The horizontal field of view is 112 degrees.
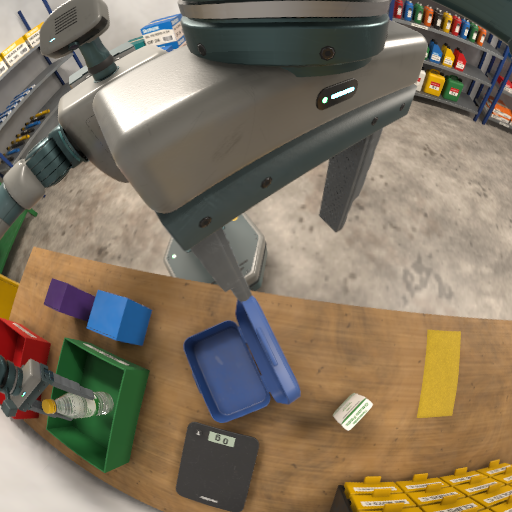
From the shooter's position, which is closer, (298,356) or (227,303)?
(298,356)

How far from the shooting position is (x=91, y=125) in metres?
0.453

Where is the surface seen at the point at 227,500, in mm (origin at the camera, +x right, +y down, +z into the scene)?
(-66, 563, 412)

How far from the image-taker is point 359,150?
0.136m

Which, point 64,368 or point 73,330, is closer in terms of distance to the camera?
point 64,368

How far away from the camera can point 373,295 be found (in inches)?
56.65

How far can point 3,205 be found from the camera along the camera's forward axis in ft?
1.332

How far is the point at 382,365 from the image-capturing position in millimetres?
519

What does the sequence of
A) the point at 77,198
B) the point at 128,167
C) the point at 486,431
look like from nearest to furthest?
the point at 128,167 → the point at 486,431 → the point at 77,198

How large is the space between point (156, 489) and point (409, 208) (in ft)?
6.683

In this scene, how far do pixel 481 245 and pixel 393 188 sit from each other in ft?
2.736

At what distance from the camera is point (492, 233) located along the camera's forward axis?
146.1 centimetres

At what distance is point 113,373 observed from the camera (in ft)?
1.900

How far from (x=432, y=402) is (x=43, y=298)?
122.0 centimetres

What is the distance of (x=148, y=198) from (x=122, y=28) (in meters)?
3.896

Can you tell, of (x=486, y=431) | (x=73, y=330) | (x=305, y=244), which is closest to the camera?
(x=486, y=431)

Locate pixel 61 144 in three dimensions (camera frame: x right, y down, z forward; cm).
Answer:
(-45.8, -26.3, 45.6)

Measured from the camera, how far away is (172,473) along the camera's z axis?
46.3 cm

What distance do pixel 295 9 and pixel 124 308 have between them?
60.0 centimetres

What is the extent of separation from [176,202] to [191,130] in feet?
0.067

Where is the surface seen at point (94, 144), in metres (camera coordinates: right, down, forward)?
(-0.383, -0.264, 0.499)

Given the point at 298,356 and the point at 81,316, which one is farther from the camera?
the point at 81,316

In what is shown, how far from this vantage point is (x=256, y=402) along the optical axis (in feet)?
1.711
